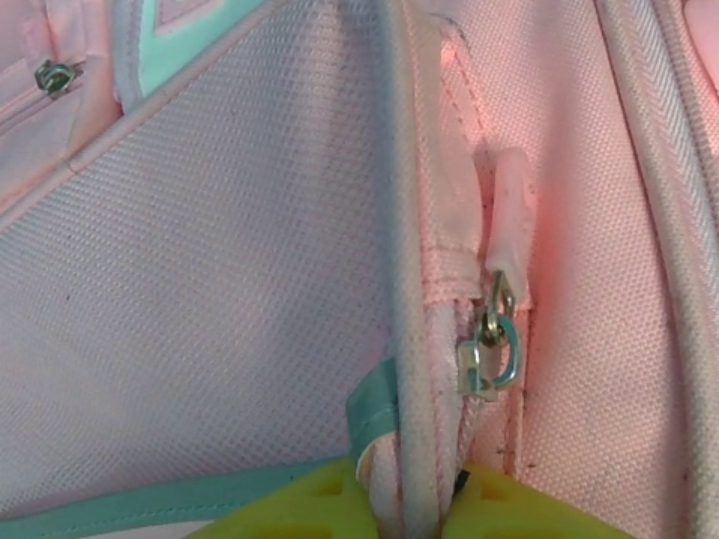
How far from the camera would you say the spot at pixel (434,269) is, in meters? Depth: 0.085 m.
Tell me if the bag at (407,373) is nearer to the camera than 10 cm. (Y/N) Y
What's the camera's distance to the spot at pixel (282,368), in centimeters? I'd estimate 11.3 cm.
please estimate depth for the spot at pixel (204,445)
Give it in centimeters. It's about 12.8 cm away.
